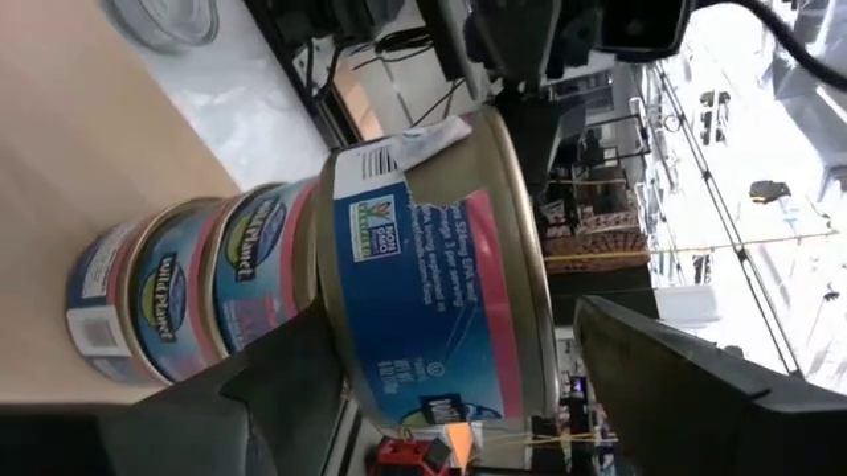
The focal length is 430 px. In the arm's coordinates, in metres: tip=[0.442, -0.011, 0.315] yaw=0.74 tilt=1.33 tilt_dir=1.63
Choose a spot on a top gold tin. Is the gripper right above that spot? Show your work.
Top gold tin: at (437, 279)
Spot straight below the gripper: (161, 347)
Gap right in the picture: about -0.023 m, ignoring height (the point only appears right of the landing spot because of the viewpoint)
Gap up in the picture: about 0.000 m
Picture right, in the arm's axes = (cos(yaw), sin(yaw)) = (cos(0.74), sin(0.74)) = (0.738, 0.674)
Picture up, in the arm's axes = (-sin(yaw), cos(yaw)) = (-0.674, 0.738)
Move = gap right * picture right + gap up * picture up = -0.023 * (0.738, 0.674) + 0.000 * (-0.674, 0.738) = (-0.017, -0.016) m
Goal = tip + move = (0.442, -0.011) + (-0.017, -0.016) = (0.425, -0.027) m
Length of the move = sqrt((-0.017)^2 + (-0.016)^2) = 0.023 m
Lined up (within 0.02 m)? 0.023 >= 0.02, so no
